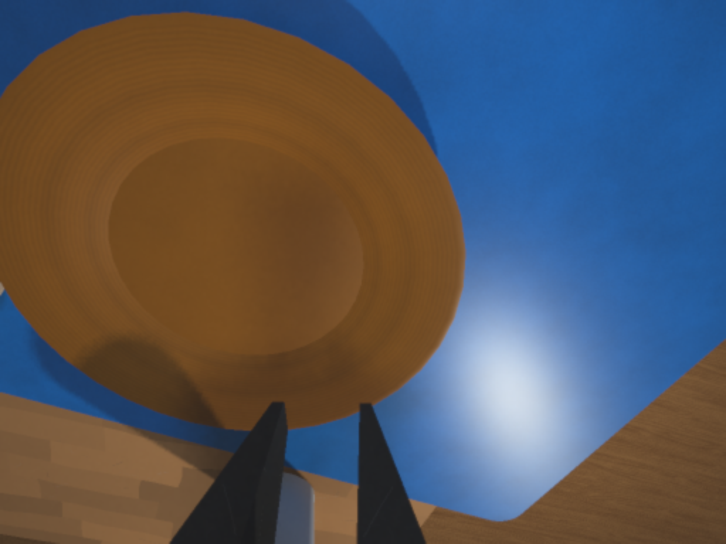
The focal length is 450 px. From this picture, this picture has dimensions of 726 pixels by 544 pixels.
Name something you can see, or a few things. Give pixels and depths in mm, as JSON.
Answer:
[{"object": "plate", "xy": [224, 221], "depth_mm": 196}]

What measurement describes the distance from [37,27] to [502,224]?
0.193m

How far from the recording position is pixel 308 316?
22.4 cm

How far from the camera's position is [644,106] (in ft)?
0.563

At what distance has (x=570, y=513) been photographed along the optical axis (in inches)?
67.24

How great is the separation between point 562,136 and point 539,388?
0.145 meters

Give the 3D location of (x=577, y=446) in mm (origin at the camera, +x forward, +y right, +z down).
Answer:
(284, 136, 111)

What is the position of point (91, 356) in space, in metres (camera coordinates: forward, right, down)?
(0.224, -0.135, 0.042)

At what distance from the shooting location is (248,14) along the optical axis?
0.513ft

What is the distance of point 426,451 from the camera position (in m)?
0.288

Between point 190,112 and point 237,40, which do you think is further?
point 190,112

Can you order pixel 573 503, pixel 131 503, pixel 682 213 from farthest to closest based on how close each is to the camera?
pixel 573 503
pixel 131 503
pixel 682 213

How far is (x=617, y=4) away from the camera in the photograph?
0.504 ft

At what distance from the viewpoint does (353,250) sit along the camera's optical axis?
20.3 centimetres

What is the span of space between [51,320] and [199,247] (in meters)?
0.080

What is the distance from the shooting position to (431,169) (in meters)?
0.167

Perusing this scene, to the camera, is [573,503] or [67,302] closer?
[67,302]

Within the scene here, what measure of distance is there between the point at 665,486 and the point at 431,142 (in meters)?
1.952
